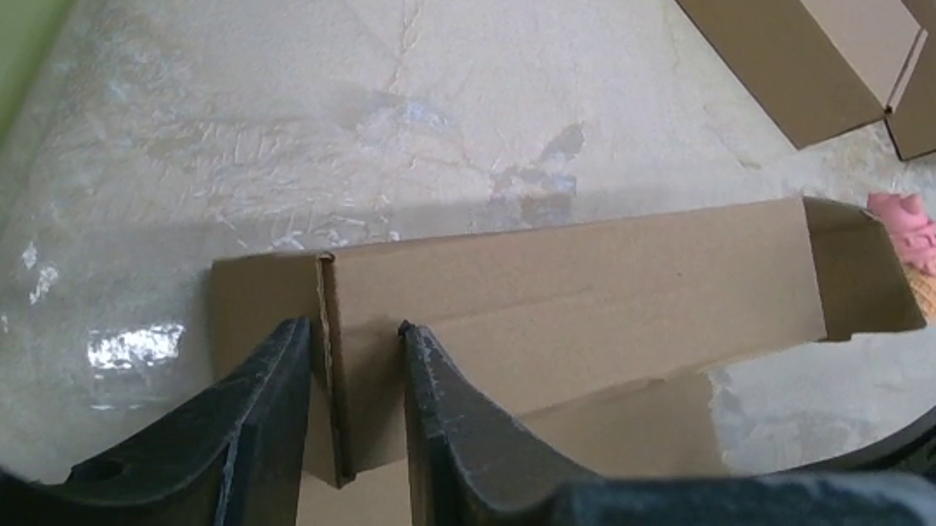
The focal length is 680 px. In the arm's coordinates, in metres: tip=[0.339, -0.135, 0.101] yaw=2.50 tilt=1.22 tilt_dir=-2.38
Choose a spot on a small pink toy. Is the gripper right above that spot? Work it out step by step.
Small pink toy: at (910, 229)
Spot straight below the gripper: (356, 338)
Error right in the picture ≈ 0.357 m
Error up in the picture ≈ 0.097 m
Picture right, in the arm's axes = (cos(yaw), sin(yaw)) = (cos(2.50), sin(2.50)) = (-0.801, 0.598)
Picture up, in the arm's axes = (-sin(yaw), cos(yaw)) = (-0.598, -0.801)
Move = error right × picture right + error up × picture up = 0.357 × (-0.801, 0.598) + 0.097 × (-0.598, -0.801) = (-0.344, 0.136) m
New position = tip + move = (0.339, -0.135) + (-0.344, 0.136) = (-0.005, 0.001) m
Distance to move = √((-0.344)² + 0.136²) = 0.370 m
Lined up (within 0.02 m)? 0.370 ≥ 0.02, so no
